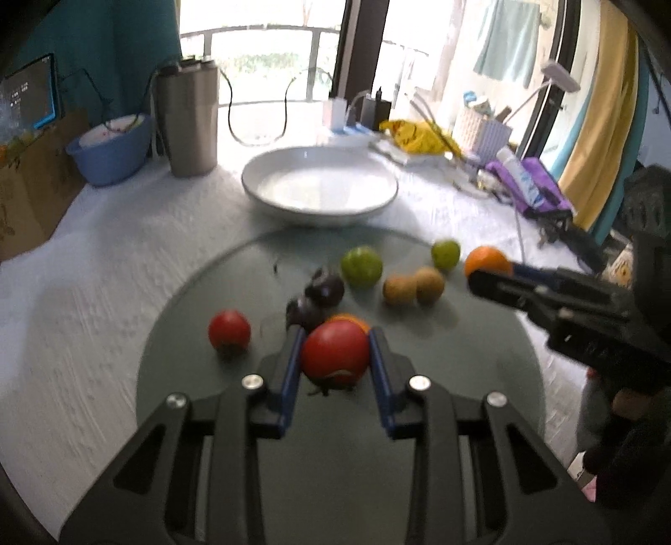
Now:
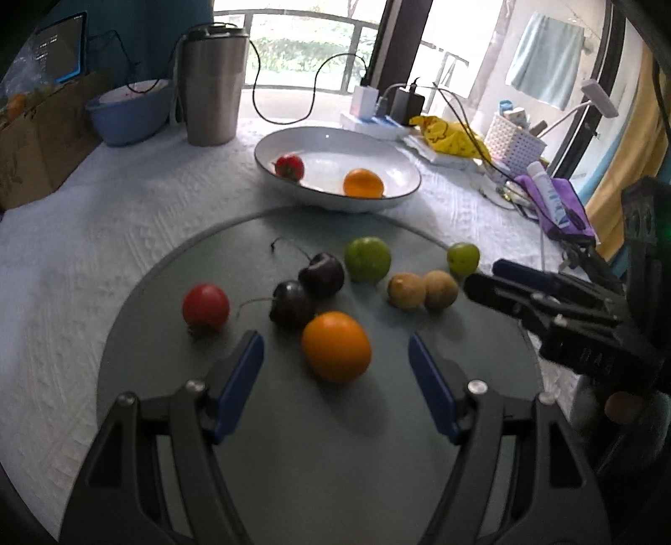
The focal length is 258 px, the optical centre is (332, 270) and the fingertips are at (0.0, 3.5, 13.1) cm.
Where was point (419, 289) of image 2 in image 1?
[410, 287]
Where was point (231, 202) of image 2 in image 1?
[228, 230]
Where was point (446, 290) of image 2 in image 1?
[434, 284]
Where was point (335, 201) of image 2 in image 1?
[324, 217]
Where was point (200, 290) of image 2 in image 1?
[222, 316]
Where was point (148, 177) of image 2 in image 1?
[142, 215]
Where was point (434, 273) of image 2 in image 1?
[422, 270]
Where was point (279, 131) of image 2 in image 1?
[260, 155]
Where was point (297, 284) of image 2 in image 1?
[305, 299]
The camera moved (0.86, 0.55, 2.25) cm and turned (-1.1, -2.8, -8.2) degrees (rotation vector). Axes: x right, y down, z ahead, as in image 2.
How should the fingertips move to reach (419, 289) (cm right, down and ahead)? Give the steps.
Match in image 1: (410, 287)
Lens distortion: small
Corrected for the turn = (410, 287) rotated by (1.1, 2.8, 8.2) degrees = (421, 294)
Parallax in y = 294 - 289 = 5 px, too small to triangulate
Depth by eye: about 15.8 cm
Right of the camera: about 5.5 cm
Down from the camera: about 1.2 cm
From the fingertips = (right, down, depth) - fingertips = (5.5, 1.2, 15.8) - (0.0, 3.5, 13.1) = (5.5, -2.3, 2.7) cm
Is that point where the fingertips would close? no
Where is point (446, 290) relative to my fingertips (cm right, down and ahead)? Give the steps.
Match in image 1: (434, 284)
Lens distortion: small
Corrected for the turn = (434, 284) rotated by (1.1, 2.8, 8.2) degrees = (446, 295)
Parallax in y = 295 - 290 = 5 px, too small to triangulate
Depth by eye: about 16.3 cm
Right of the camera: about 7.8 cm
Down from the camera: about 1.3 cm
From the fingertips = (right, down, depth) - fingertips = (7.8, 1.3, 16.3) - (0.0, 3.5, 13.1) = (7.8, -2.2, 3.2) cm
Is that point where the fingertips would close? no
